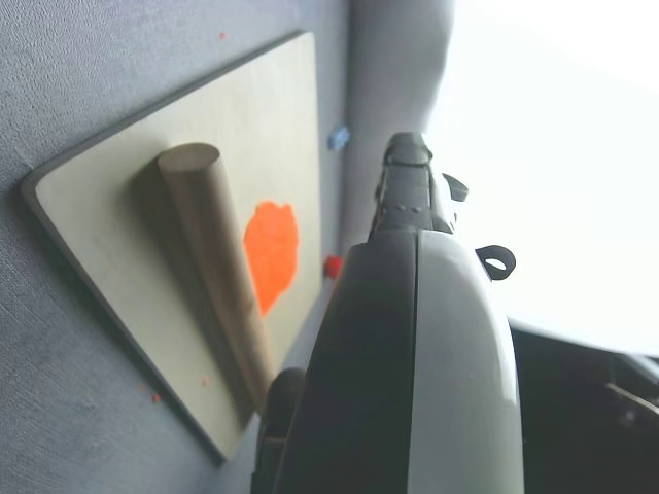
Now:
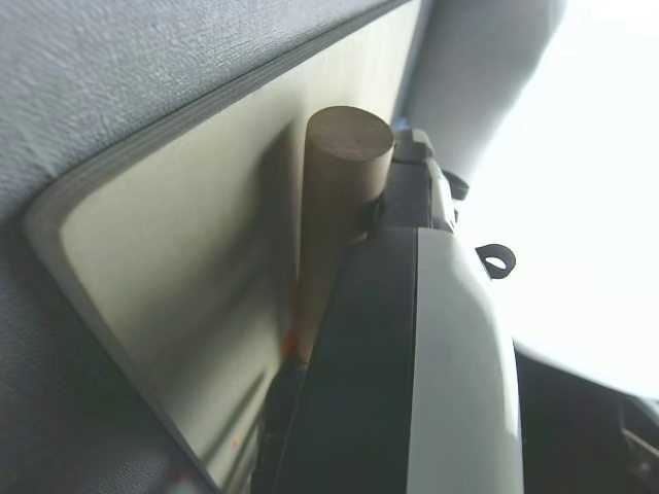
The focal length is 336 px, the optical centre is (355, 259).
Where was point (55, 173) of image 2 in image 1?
[32, 167]
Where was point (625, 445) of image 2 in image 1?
[613, 400]
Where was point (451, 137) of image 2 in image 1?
[391, 135]
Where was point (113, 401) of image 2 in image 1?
[83, 306]
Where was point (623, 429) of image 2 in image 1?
[609, 384]
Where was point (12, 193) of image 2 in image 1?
[14, 176]
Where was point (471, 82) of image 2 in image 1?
[394, 87]
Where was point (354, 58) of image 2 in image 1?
[239, 88]
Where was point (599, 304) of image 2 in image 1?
[566, 267]
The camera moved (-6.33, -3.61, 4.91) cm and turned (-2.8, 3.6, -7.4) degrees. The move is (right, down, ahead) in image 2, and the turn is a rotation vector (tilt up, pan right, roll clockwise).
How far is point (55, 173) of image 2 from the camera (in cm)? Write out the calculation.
Match in image 1: (32, 167)
Lens distortion: too large to triangulate
Estimated depth ≈ 4.6 cm
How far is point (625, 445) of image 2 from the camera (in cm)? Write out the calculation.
Match in image 1: (613, 400)
Lens distortion: too large to triangulate
Estimated depth ≈ 43.9 cm
